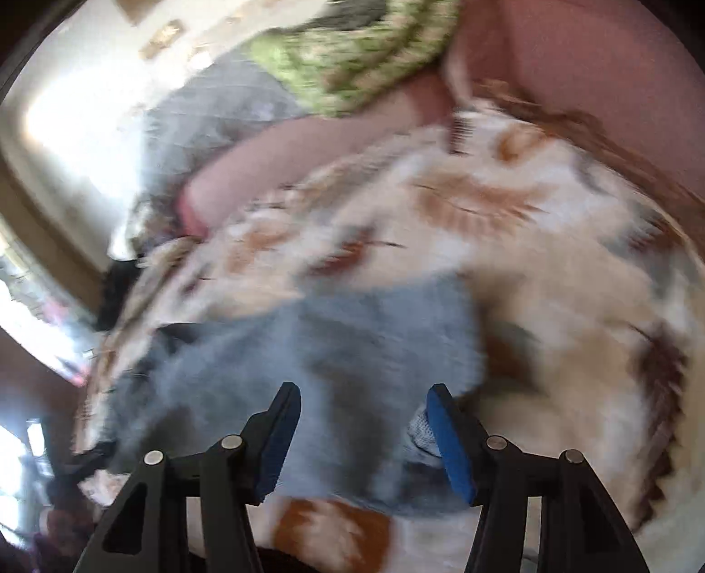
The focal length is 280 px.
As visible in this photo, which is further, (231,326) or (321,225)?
(321,225)

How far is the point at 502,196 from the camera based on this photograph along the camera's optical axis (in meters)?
0.283

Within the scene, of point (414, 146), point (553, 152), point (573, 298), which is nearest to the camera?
point (573, 298)

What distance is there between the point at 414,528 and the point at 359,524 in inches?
1.51

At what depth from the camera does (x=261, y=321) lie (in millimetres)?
277

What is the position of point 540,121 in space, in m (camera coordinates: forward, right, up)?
(0.337, 0.315, 0.296)

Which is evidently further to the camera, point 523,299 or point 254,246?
point 254,246

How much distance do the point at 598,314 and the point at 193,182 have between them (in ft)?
2.872

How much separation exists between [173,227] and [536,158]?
3.037ft

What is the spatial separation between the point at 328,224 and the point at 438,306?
255 mm

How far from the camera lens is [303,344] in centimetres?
22.5

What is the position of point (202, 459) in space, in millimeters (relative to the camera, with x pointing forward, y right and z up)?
(59, -43, -47)

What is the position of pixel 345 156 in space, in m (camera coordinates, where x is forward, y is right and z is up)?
(0.596, -0.017, 0.300)

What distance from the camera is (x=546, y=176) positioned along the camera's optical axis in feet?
0.887

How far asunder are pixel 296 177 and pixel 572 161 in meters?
0.576

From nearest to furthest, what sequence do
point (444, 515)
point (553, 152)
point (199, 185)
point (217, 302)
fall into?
point (444, 515)
point (553, 152)
point (217, 302)
point (199, 185)

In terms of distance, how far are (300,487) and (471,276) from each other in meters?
0.217

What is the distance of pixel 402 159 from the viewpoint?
0.443 m

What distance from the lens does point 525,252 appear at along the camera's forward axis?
22.0cm

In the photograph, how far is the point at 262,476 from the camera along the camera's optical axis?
62mm

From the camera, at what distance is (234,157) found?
0.621 metres

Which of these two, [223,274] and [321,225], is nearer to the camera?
[321,225]

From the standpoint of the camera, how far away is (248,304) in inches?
14.60
